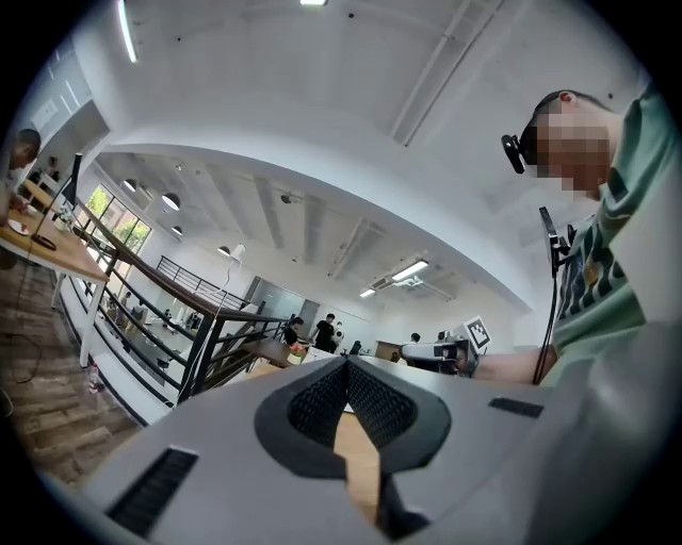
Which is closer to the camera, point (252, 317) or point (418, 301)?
point (252, 317)

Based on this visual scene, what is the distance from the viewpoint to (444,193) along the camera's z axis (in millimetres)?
1548

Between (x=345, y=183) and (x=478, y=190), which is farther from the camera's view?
(x=478, y=190)

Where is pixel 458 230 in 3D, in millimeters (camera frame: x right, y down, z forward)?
(1170, -467, 1395)

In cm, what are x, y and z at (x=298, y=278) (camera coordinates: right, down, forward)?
(-177.5, 8.5, 629.0)

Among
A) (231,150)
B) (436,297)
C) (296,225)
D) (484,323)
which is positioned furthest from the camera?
(296,225)

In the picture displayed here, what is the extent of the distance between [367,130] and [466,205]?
153.0cm

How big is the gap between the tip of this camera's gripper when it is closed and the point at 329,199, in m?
1.400

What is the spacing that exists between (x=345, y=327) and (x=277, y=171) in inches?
223.91

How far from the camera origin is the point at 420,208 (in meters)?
1.341

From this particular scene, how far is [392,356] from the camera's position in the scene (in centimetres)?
492.7

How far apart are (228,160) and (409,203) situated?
175.0 centimetres

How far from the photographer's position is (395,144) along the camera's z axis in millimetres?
1598

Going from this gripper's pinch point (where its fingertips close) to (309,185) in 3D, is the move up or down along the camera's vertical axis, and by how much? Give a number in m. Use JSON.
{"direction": "up", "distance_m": 0.814}

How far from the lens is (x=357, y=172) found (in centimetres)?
129.7

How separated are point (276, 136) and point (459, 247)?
2120mm

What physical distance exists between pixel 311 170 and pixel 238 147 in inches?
31.58

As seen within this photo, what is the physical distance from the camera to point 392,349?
16.698ft

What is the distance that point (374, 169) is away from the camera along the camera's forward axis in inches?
54.15

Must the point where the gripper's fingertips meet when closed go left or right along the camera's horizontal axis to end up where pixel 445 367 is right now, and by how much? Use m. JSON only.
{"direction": "right", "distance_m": 0.188}

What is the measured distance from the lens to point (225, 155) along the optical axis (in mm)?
1087

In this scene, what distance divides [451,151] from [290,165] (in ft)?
6.253

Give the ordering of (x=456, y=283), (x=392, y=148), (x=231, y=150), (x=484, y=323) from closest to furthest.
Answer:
(x=231, y=150) < (x=392, y=148) < (x=484, y=323) < (x=456, y=283)

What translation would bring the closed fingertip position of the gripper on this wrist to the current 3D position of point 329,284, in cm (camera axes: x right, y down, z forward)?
(-55.3, 29.2, 634.4)

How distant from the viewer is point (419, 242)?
1.393m

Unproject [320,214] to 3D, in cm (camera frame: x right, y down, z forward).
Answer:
(-56.6, -152.2, 377.6)

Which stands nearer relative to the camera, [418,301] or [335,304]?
[418,301]
